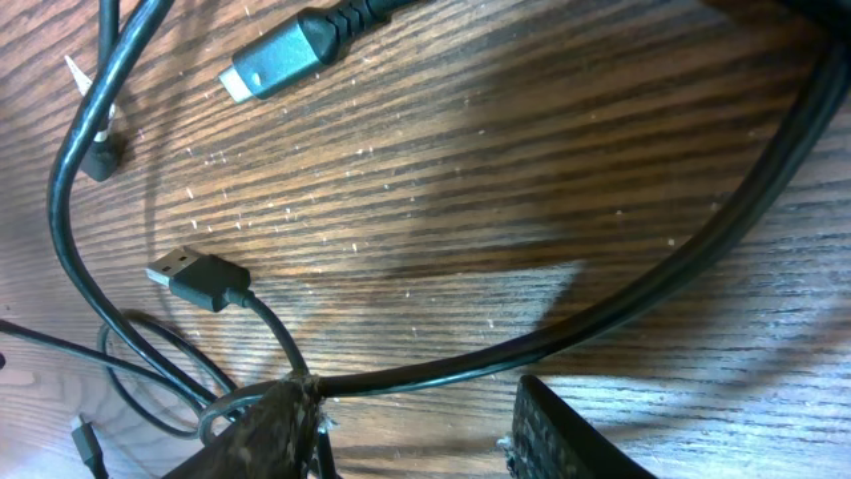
The range from the camera to the black USB plug seen at (205,280) is 13.0 centimeters.
The black USB plug seen at (205,280) has a width of 1.5 centimeters.
